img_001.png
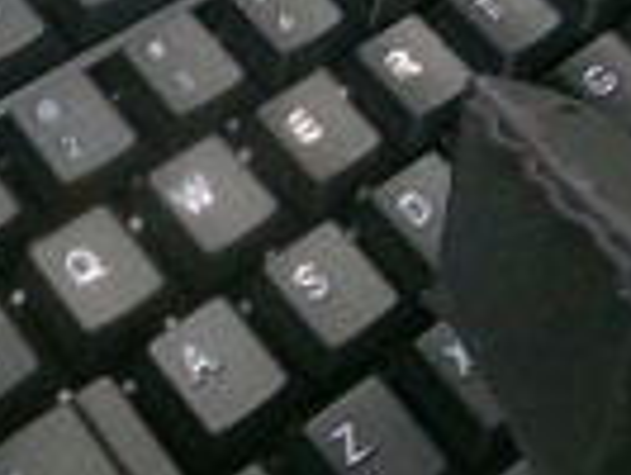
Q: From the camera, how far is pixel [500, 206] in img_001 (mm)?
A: 103
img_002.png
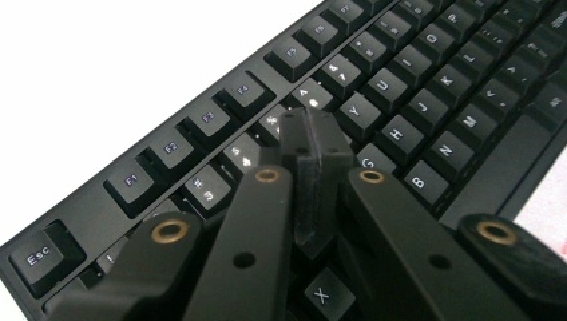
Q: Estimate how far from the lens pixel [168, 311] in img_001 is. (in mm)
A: 132
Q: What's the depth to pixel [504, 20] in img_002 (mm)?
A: 143
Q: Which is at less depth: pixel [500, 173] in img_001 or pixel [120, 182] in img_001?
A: pixel [500, 173] in img_001
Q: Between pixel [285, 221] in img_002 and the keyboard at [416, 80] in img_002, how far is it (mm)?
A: 101
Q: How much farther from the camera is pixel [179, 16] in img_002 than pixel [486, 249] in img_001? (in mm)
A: 59
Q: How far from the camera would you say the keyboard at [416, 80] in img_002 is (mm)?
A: 129
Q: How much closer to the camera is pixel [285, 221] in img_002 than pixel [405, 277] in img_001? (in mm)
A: 78
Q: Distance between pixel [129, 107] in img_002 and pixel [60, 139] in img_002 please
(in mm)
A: 33
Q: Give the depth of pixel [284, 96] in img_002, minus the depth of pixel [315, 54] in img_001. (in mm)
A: -27
